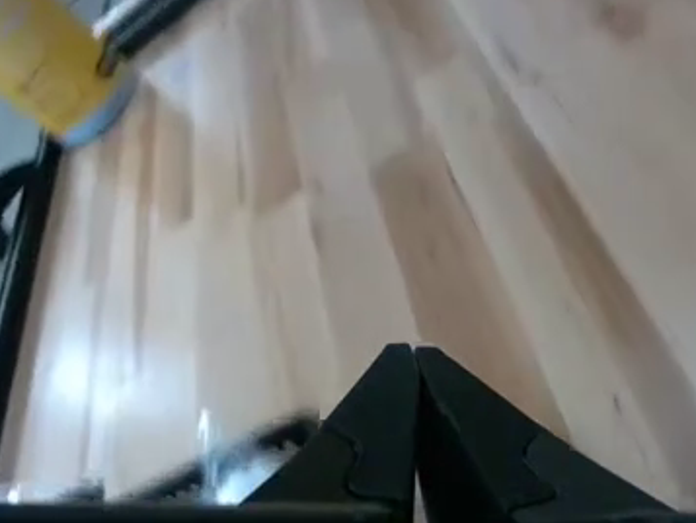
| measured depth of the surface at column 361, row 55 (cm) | 43.6 |
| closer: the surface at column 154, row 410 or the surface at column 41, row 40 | surface at column 154, row 410 |
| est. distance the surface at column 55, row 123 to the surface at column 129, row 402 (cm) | 36.2 |
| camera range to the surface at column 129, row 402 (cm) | 37.8 |
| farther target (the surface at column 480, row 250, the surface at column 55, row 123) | surface at column 55, row 123 |
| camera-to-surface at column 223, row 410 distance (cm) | 32.9 |
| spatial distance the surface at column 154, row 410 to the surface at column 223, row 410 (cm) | 5.6 |
